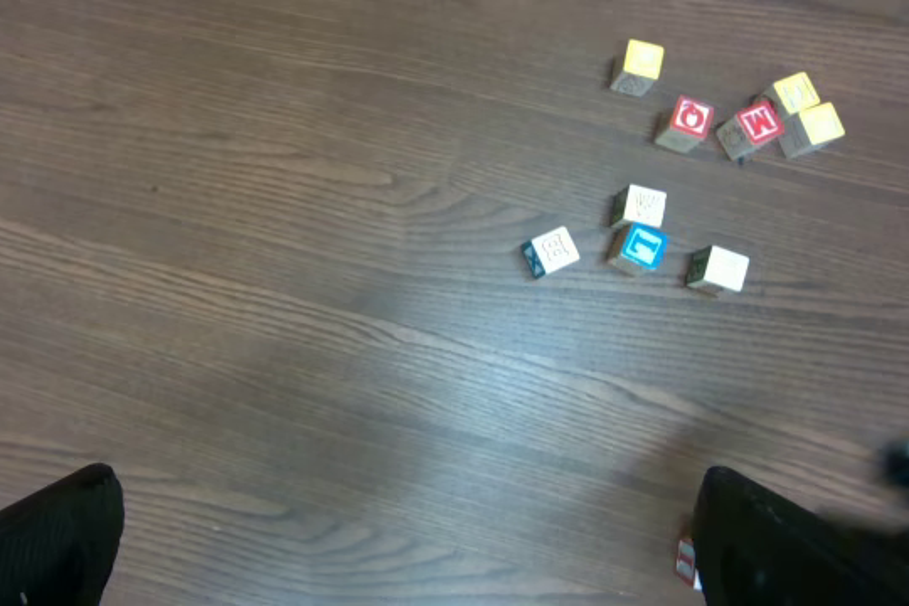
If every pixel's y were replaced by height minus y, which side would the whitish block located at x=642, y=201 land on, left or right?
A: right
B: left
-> A
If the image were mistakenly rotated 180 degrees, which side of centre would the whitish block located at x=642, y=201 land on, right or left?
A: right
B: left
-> B
